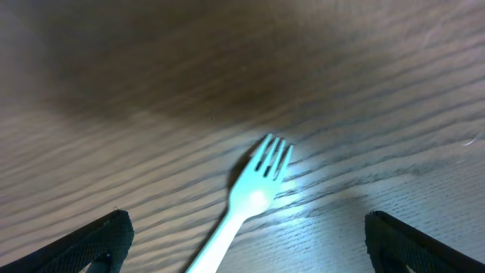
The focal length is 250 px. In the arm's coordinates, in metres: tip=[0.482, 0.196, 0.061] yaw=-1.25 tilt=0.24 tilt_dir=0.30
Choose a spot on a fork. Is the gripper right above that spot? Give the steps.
Fork: pixel (256, 186)
Where the gripper would land: (242, 170)
Offset right in the image ≈ 0.009 m
Offset up in the image ≈ -0.010 m
Image right, in the arm's axes = (cos(yaw), sin(yaw)) = (cos(-1.25), sin(-1.25)) = (0.315, -0.949)
Image up, in the arm's axes = (-sin(yaw), cos(yaw)) = (0.949, 0.315)
Move = offset right * image right + offset up * image up = 0.009 * (0.315, -0.949) + (-0.010) * (0.949, 0.315) = (-0.007, -0.012) m
New position = tip + move = (0.482, 0.196) + (-0.007, -0.012) = (0.475, 0.184) m
Length of the move = sqrt((-0.007)^2 + (-0.012)^2) = 0.014 m
Lined up (within 0.02 m)? 0.014 < 0.02, so yes
